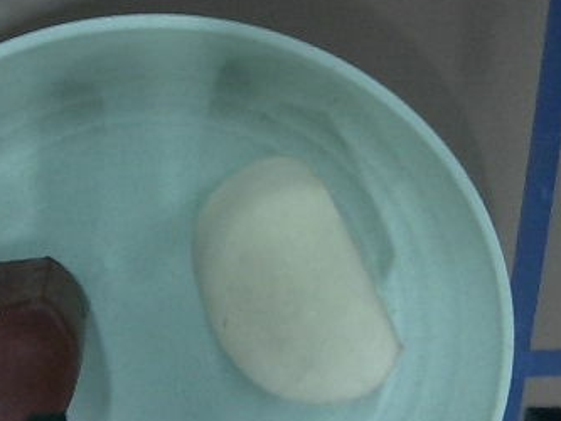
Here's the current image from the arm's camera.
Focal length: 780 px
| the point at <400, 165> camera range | 8.4 inches. |
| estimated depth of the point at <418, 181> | 8.5 inches. |
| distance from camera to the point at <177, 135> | 8.3 inches. |
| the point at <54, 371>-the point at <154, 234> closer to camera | The point at <54, 371>. |
